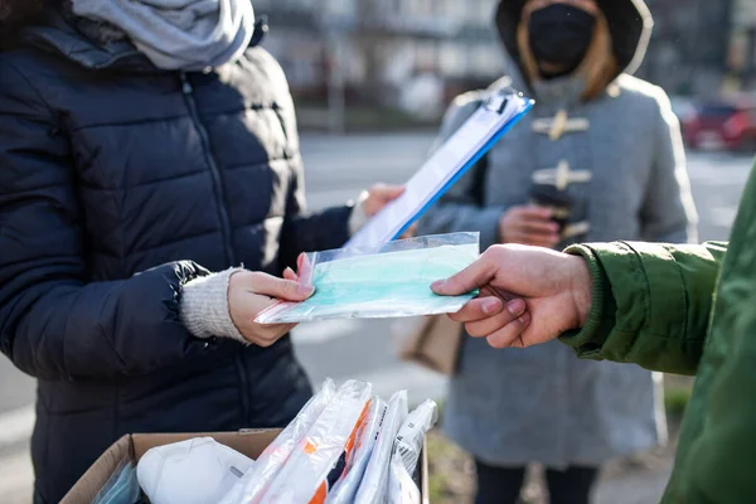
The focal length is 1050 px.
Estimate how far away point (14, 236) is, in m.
1.063
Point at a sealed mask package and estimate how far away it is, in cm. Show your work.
Pixel: (381, 281)
Opposite edges: (257, 316), (479, 253)
Size in pixels = √((479 − 257)² + (316 − 253)²) = 231 px
True size ≈ 21.7 cm
Distance = focal length × true size / size in pixels = 1050 × 21.7 / 231 = 98.6 cm
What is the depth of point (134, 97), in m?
1.134
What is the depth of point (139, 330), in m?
1.026
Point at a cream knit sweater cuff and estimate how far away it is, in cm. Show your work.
Pixel: (208, 306)
Opposite edges: (203, 276), (214, 335)
Size in pixels = √((214 − 203)² + (335 − 276)²) = 60 px
True size ≈ 5.9 cm
Distance = focal length × true size / size in pixels = 1050 × 5.9 / 60 = 103.2 cm
